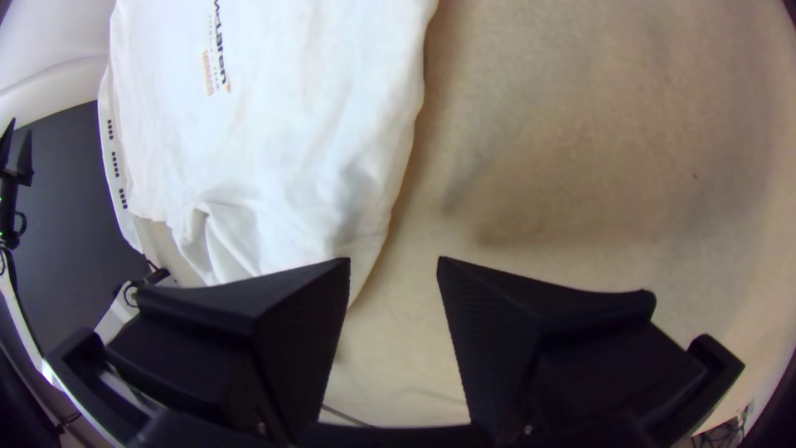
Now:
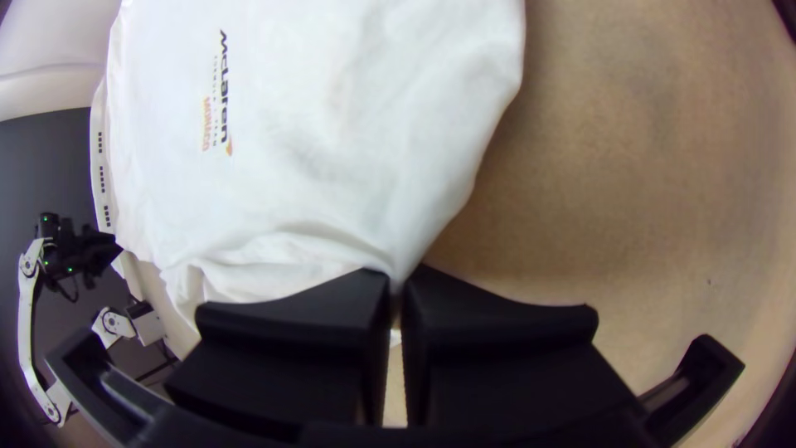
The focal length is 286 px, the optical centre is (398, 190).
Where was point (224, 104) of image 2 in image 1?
[220, 53]
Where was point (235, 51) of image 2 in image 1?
[226, 9]
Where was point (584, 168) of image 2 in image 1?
[525, 46]
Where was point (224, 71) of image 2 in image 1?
[217, 26]
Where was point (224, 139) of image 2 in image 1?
[224, 81]
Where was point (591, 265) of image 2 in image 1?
[551, 143]
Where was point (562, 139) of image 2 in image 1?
[500, 23]
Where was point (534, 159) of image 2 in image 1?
[476, 43]
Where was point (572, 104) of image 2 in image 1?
out of view
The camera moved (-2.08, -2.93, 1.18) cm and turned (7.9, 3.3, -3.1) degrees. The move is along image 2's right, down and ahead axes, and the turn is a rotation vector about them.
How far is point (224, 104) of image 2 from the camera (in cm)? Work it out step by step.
Match in image 1: (220, 53)
Lens distortion: too large to triangulate
Depth by eye ≈ 13.6 cm
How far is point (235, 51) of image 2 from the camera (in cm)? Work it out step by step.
Match in image 1: (226, 9)
Lens distortion: too large to triangulate
Depth by eye ≈ 12.6 cm
